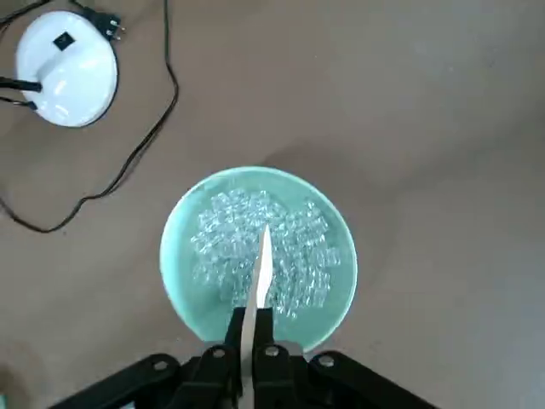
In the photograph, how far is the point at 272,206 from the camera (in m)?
0.364

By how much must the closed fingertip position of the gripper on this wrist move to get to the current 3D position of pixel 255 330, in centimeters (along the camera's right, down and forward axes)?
(0.2, -0.6, -2.8)

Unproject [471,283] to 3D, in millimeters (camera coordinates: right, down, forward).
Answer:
(233, 91, 385)

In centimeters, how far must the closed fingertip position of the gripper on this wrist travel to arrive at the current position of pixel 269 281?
3.5

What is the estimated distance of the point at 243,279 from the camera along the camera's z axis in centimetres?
38.9

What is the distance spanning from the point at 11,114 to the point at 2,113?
15 millimetres

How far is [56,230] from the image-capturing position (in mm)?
470

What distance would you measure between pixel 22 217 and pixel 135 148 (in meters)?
0.214

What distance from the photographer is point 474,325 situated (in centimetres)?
39.3

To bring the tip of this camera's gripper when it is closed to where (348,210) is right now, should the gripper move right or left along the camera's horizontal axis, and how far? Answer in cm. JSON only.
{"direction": "right", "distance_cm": 9.9}

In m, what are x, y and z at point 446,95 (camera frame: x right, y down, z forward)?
(0.189, -0.121, 0.357)

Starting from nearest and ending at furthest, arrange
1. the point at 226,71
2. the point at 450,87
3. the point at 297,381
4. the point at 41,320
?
the point at 297,381 → the point at 450,87 → the point at 226,71 → the point at 41,320

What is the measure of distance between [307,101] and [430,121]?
0.139 metres

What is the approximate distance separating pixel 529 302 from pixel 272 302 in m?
0.296

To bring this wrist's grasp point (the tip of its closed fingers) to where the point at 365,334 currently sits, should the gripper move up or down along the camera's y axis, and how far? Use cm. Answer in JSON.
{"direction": "down", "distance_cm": 10.9}

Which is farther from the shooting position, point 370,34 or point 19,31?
point 19,31

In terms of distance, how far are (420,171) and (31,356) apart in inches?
24.82

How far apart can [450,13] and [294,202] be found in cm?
25.8

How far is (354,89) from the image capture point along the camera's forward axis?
1.223 feet

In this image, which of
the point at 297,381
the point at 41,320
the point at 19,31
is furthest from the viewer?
the point at 41,320

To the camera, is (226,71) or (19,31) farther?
(19,31)

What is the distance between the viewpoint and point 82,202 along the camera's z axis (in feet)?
1.493

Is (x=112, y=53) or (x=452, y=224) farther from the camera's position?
(x=112, y=53)

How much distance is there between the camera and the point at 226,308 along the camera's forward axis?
0.381 m

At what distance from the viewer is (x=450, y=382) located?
1.344 ft

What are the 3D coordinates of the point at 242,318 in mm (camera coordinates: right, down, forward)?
(-13, 47, 137)

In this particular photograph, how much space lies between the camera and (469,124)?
358 mm
